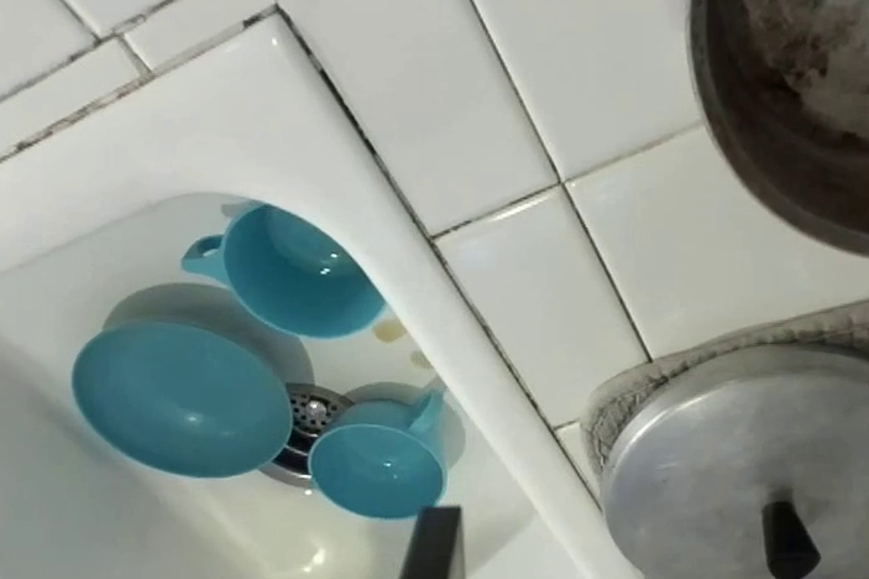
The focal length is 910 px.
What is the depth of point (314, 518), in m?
0.751
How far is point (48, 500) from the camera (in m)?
0.619
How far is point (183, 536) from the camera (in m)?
0.720
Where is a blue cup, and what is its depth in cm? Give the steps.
Location: (292, 274)
Opposite edges: (225, 232), (367, 326)
Size in the image = √((367 - 225)² + (326 - 232)²) = 170 px
Actual size ≈ 9.5 cm
Distance from the camera = focal length × actual size / size in the image = 910 × 9.5 / 170 = 50.9 cm
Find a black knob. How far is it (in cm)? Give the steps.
Location: (791, 549)
Opposite edges: (766, 506), (802, 578)
Size in the image = √((802 - 766)² + (578 - 506)²) = 80 px
Actual size ≈ 3.4 cm
Distance from the camera = focal length × actual size / size in the image = 910 × 3.4 / 80 = 38.7 cm
